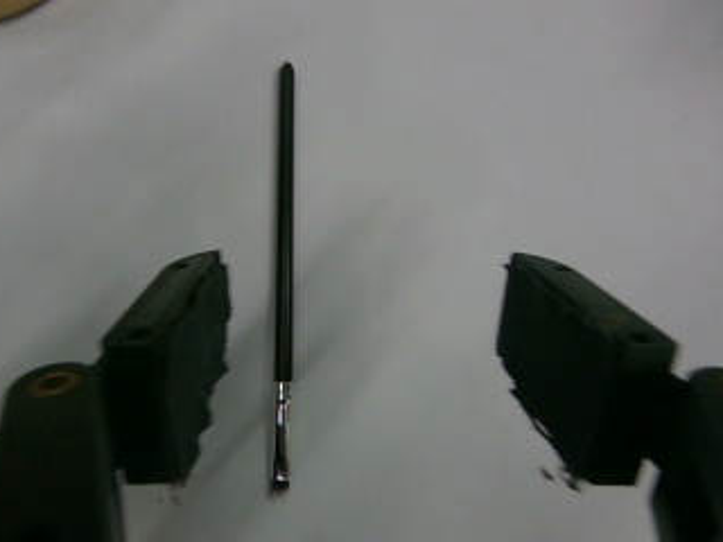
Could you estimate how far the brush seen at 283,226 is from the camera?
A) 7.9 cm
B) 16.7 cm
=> B)
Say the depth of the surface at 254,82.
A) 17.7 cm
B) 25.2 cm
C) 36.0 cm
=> A)
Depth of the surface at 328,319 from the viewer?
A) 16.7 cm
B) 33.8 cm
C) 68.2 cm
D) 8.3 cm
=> A)
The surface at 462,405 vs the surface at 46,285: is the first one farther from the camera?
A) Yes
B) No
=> A)
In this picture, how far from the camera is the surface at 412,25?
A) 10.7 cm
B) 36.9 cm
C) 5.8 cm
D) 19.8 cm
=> D)
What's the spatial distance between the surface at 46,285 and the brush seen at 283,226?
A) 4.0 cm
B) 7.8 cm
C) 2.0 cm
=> B)
